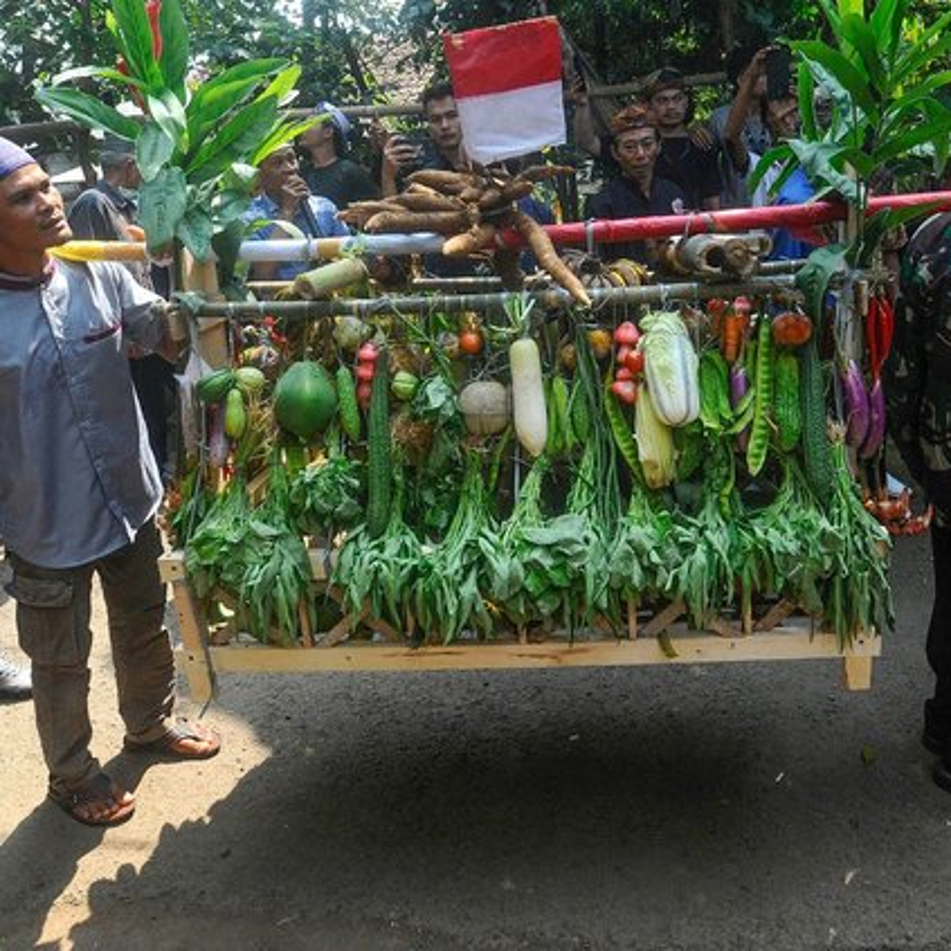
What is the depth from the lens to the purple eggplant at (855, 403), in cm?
260.0
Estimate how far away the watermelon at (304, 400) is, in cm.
265.4
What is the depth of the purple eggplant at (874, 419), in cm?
262.7
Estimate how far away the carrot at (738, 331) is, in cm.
266.6
